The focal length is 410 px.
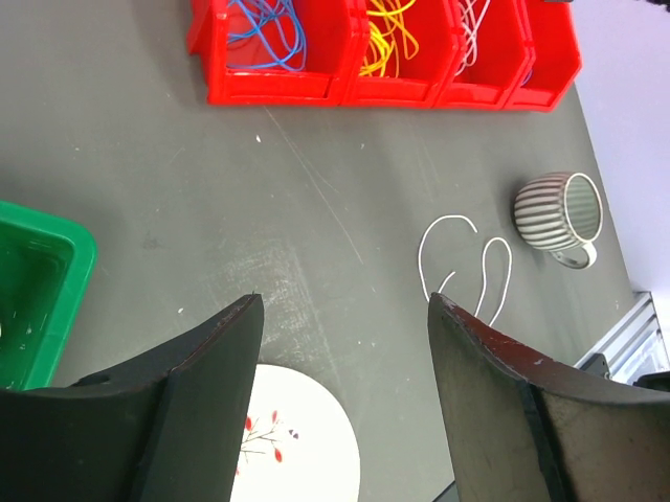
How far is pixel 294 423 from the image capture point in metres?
0.343

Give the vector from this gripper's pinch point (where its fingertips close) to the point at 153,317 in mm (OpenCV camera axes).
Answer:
(-139, 30, 152)

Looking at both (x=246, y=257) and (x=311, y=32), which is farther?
(x=311, y=32)

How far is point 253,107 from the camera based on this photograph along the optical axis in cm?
36.1

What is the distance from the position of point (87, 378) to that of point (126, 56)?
1.023 feet

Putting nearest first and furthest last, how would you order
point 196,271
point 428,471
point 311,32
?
point 196,271 → point 311,32 → point 428,471

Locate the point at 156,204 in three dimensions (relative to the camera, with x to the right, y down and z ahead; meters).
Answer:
(-0.140, -0.036, 0.310)

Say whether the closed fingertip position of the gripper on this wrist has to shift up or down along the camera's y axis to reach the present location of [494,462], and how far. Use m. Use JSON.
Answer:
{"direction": "down", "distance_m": 0.024}

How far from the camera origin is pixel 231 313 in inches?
4.78

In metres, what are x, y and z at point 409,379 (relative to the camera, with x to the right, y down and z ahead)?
(0.072, 0.132, 0.423)

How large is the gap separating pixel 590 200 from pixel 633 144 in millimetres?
243

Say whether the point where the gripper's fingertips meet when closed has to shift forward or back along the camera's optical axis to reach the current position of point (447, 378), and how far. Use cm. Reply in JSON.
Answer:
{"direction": "back", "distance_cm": 2.9}

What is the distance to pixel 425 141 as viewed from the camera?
470mm

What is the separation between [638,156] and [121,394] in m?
0.821

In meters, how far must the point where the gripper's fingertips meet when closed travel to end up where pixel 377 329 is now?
0.268

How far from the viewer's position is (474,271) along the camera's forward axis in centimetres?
49.2

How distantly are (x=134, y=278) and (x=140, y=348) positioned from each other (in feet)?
0.168

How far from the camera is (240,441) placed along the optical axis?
12.2 cm

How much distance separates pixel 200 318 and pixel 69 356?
88mm

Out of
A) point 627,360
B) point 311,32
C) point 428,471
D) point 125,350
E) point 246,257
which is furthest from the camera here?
point 627,360

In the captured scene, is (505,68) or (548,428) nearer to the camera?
(548,428)

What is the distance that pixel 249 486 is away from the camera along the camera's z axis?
1.045ft

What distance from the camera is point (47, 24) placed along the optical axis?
284mm

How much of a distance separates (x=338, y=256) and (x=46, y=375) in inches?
9.57

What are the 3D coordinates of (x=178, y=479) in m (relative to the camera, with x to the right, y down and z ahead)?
(-0.031, 0.044, 0.077)

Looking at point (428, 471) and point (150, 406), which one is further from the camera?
point (428, 471)

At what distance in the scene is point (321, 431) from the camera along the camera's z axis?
13.94 inches
